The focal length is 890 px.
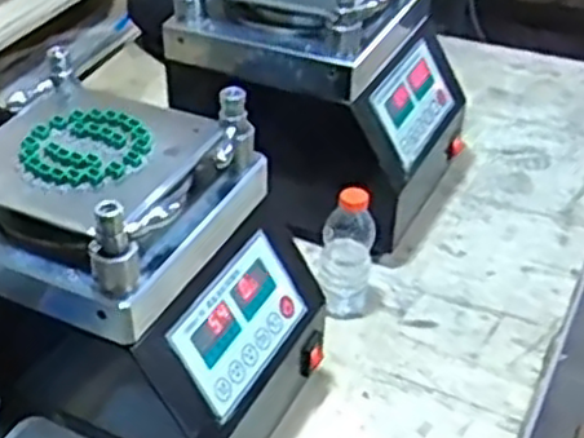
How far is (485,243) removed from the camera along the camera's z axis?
3.395 ft

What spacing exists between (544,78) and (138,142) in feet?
2.590

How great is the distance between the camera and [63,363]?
29.55 inches

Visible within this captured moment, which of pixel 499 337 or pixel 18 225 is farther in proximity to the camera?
pixel 499 337

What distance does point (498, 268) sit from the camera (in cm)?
100.0

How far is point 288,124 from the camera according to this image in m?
0.970

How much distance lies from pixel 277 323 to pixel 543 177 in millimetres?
510

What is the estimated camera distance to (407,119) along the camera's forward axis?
97.5cm

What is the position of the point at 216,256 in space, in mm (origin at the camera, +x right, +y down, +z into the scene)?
(-61, 30, 712)

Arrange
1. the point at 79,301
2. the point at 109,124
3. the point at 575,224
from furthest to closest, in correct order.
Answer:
the point at 575,224, the point at 109,124, the point at 79,301

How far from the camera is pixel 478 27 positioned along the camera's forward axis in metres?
2.347

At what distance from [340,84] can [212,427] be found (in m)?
0.384

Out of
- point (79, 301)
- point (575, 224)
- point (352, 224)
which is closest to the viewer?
point (79, 301)

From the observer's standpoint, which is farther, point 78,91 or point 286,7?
point 286,7

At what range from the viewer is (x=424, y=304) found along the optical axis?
3.110 ft

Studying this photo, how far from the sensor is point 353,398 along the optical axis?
84.3 cm

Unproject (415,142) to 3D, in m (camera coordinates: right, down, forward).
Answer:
(0.126, -0.079, 0.975)

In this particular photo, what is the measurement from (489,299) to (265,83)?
12.67 inches

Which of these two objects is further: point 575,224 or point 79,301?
point 575,224

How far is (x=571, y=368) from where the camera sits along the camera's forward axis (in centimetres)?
186.6

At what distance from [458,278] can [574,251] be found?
0.472 feet

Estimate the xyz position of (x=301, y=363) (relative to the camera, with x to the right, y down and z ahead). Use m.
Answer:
(0.007, 0.132, 0.814)

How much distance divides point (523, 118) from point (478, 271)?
314mm
